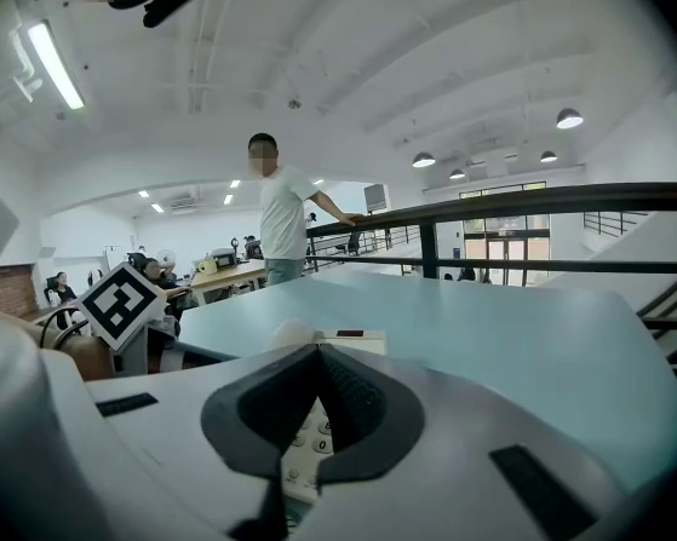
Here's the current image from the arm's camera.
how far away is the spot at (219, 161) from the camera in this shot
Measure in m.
2.44 m
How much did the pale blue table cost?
I can't tell the table's price from the photo.
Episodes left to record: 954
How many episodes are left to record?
There are 954 episodes left to record.
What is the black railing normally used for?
Keeping people from falling
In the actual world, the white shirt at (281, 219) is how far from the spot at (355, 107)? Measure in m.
3.77 m
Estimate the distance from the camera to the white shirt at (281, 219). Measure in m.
1.18 m
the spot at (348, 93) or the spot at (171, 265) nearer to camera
The spot at (171, 265)
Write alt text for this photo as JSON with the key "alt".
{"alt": "Wide-angle view past a gripper of a pale blue table, with a person standing by a railing in a bright white hall."}
